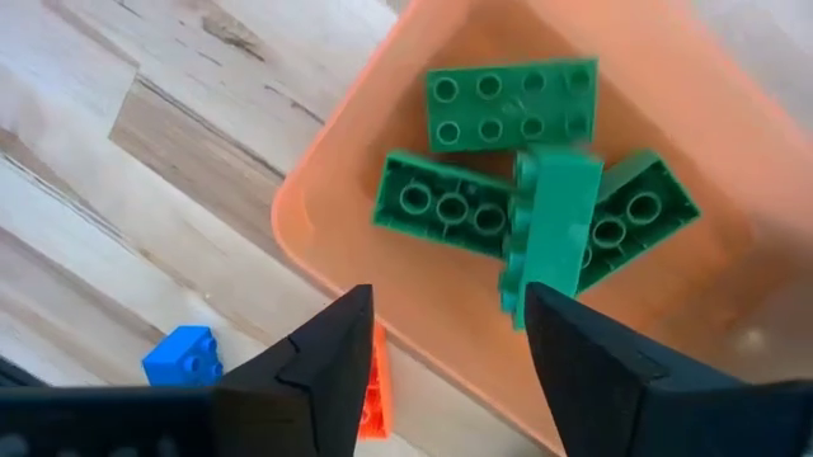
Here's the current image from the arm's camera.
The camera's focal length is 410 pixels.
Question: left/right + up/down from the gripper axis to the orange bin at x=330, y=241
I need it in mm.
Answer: left by 53 mm, down by 24 mm

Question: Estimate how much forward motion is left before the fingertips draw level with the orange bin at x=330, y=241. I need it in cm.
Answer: about 9.9 cm

